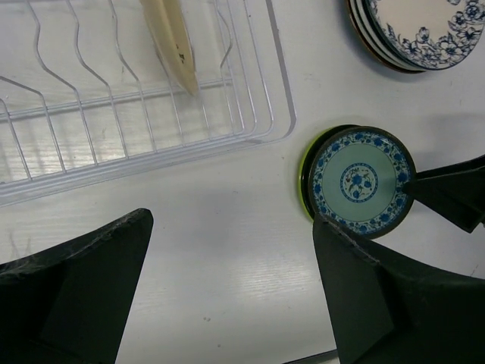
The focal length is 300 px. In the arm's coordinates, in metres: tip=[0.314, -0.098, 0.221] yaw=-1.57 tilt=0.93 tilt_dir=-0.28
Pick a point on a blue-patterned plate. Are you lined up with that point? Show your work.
Blue-patterned plate: at (362, 167)
Where the gripper would land if lowered vertically: (175, 199)
Gap right in the picture ≈ 0.245 m
Gap up in the picture ≈ 0.043 m
Picture right, in the arm's axes = (cos(yaw), sin(yaw)) = (cos(-1.57), sin(-1.57)) = (0.001, -1.000)
Picture up, in the arm's axes = (-sin(yaw), cos(yaw)) = (1.000, 0.001)
Move = gap right · picture right + gap up · picture up = 0.245 · (0.001, -1.000) + 0.043 · (1.000, 0.001) = (0.043, -0.245) m
New position = tip + move = (0.314, -0.098) + (0.043, -0.245) = (0.357, -0.343) m
Distance to move = √(0.043² + (-0.245)²) = 0.249 m
Lined up (within 0.02 m)? 0.249 ≥ 0.02, so no
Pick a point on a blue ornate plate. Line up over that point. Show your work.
Blue ornate plate: at (433, 33)
Where the gripper would land if lowered vertically: (175, 199)
Gap right in the picture ≈ 0.339 m
Gap up in the picture ≈ 0.227 m
Picture right, in the arm's axes = (cos(yaw), sin(yaw)) = (cos(-1.57), sin(-1.57)) = (0.001, -1.000)
Picture up, in the arm's axes = (-sin(yaw), cos(yaw)) = (1.000, 0.001)
Move = gap right · picture right + gap up · picture up = 0.339 · (0.001, -1.000) + 0.227 · (1.000, 0.001) = (0.227, -0.339) m
New position = tip + move = (0.314, -0.098) + (0.227, -0.339) = (0.541, -0.437) m
Distance to move = √(0.227² + (-0.339)²) = 0.408 m
Lined up before moving (within 0.02 m)? 0.408 ≥ 0.02, so no
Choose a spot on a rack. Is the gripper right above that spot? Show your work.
Rack: at (93, 110)
Where the gripper would land if lowered vertically: (175, 199)
Gap right in the picture ≈ -0.086 m
Gap up in the picture ≈ 0.094 m
Picture right, in the arm's axes = (cos(yaw), sin(yaw)) = (cos(-1.57), sin(-1.57)) = (0.001, -1.000)
Picture up, in the arm's axes = (-sin(yaw), cos(yaw)) = (1.000, 0.001)
Move = gap right · picture right + gap up · picture up = -0.086 · (0.001, -1.000) + 0.094 · (1.000, 0.001) = (0.094, 0.086) m
New position = tip + move = (0.314, -0.098) + (0.094, 0.086) = (0.408, -0.012) m
Distance to move = √(0.094² + 0.086²) = 0.127 m
Lined up (within 0.02 m)? 0.127 ≥ 0.02, so no
